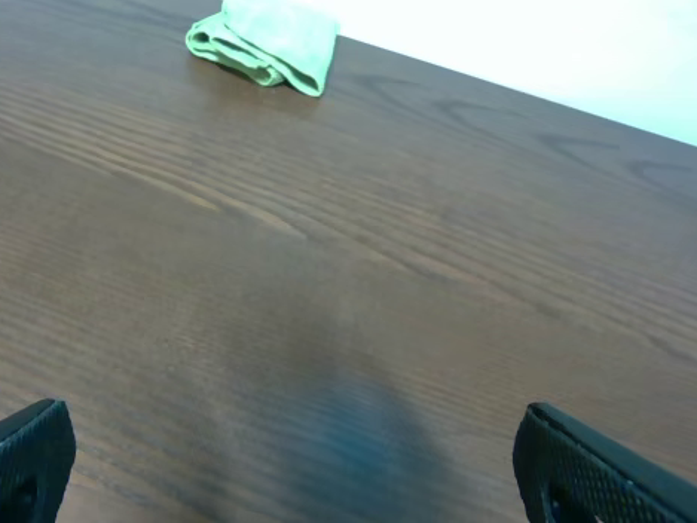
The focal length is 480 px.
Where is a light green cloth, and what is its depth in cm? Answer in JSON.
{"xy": [268, 37], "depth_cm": 43.7}
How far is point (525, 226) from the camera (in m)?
0.382
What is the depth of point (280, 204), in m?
0.342
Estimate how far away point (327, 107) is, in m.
0.447
